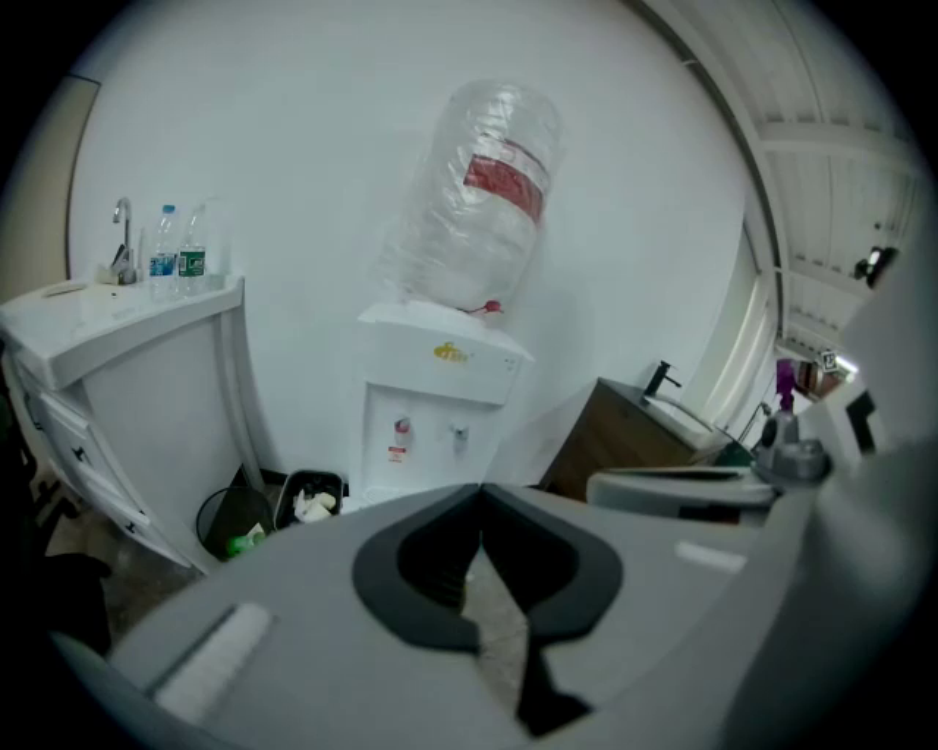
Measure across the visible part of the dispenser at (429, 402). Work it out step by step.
True size: about 25.7 cm
Opposite edges: (356, 399), (505, 407)
Size in pixels = sqrt((505 - 356)^2 + (407 - 399)^2) = 149 px
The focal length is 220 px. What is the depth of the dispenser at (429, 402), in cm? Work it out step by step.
Distance = focal length * true size / size in pixels = 220 * 25.7 / 149 = 37.9 cm
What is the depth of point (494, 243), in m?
0.323
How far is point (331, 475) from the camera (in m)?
0.648
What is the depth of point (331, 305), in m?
0.474
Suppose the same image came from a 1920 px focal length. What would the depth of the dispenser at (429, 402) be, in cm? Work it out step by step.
Distance = focal length * true size / size in pixels = 1920 * 25.7 / 149 = 331.2 cm
